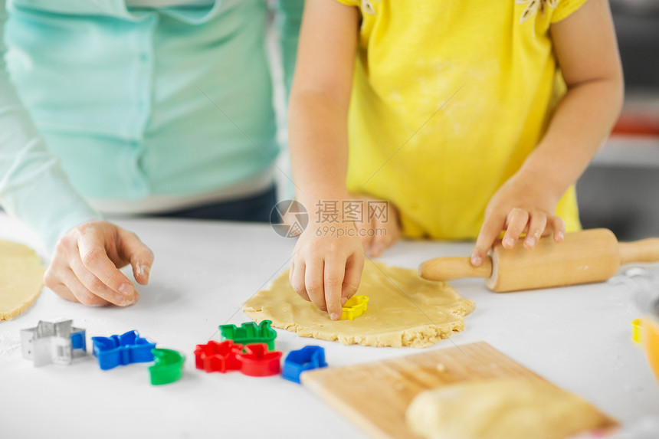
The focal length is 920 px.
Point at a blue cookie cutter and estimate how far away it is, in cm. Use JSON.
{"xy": [122, 349], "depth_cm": 95.0}
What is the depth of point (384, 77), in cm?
129.7
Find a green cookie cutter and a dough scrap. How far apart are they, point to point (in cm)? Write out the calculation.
Green cookie cutter: at (250, 333), depth ~ 99.7 cm
Dough scrap: at (383, 316), depth ~ 106.9 cm
Difference in the image plane ~ 15.0 cm
Depth difference = 106.9 - 99.7 = 7.2 cm
Total distance = sqrt(difference in the image plane**2 + depth difference**2) = sqrt(15.0**2 + 7.2**2) = 16.6 cm
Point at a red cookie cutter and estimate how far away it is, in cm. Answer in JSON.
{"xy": [218, 356], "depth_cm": 93.6}
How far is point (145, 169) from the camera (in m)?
1.443
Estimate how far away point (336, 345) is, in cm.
99.6
